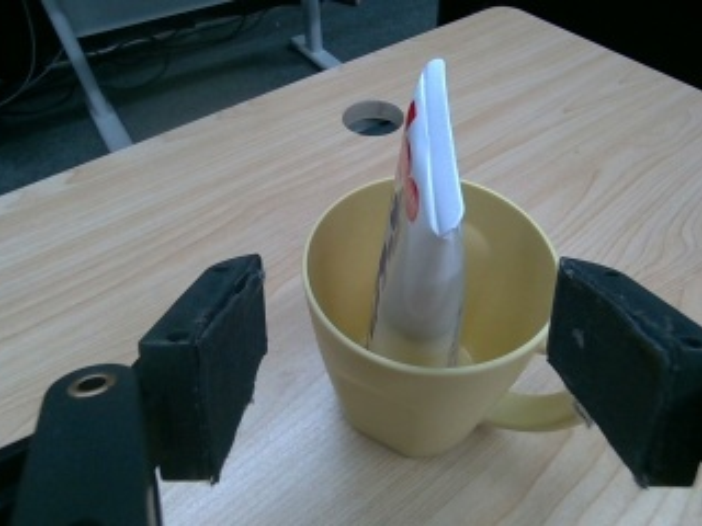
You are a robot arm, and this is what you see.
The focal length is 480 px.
the silver-and-white sachet near (x=424, y=231) distance from lens - 9.9 centimetres.
the surface at (x=27, y=51) vs the yellow ceramic mug near (x=406, y=399) nearer camera - The yellow ceramic mug near (x=406, y=399).
the surface at (x=310, y=64) depth estimate - 170.2 centimetres.
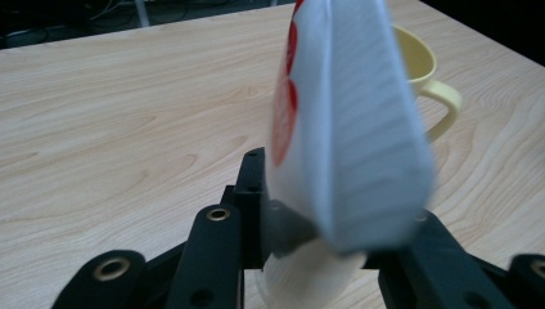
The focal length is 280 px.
the surface at (x=230, y=110) distance from lens - 28.8 centimetres.
the surface at (x=172, y=174) vs the surface at (x=100, y=74) nearer camera - The surface at (x=172, y=174).
the surface at (x=73, y=31) depth estimate - 149.2 centimetres.
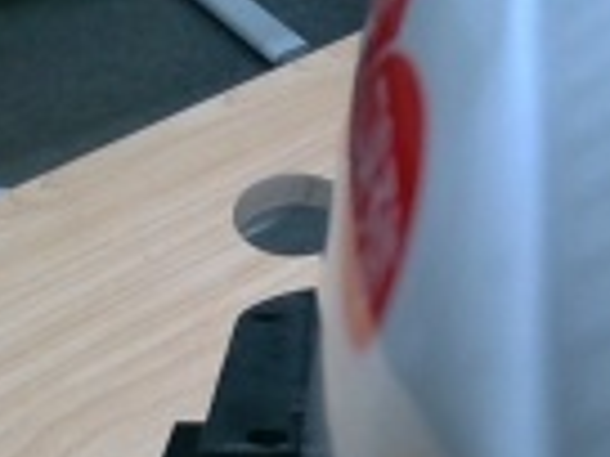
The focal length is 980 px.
the surface at (x=204, y=69) distance from lens - 160.1 centimetres.
the surface at (x=2, y=338) vs the surface at (x=6, y=118) nearer camera - The surface at (x=2, y=338).
the surface at (x=172, y=91) depth estimate - 155.3 centimetres.
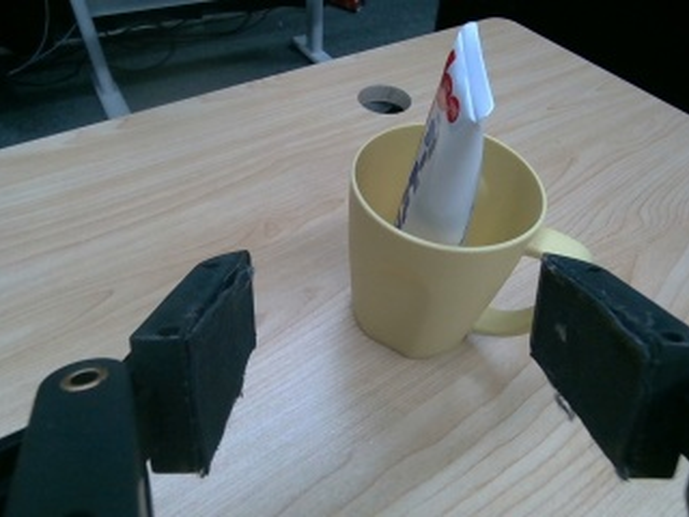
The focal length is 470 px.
the surface at (x=392, y=242) distance from lens - 18.9 centimetres.
the surface at (x=164, y=408) vs the upright white sachet near (x=448, y=138) nearer camera - The surface at (x=164, y=408).
the surface at (x=186, y=52) depth estimate - 174.8 centimetres.
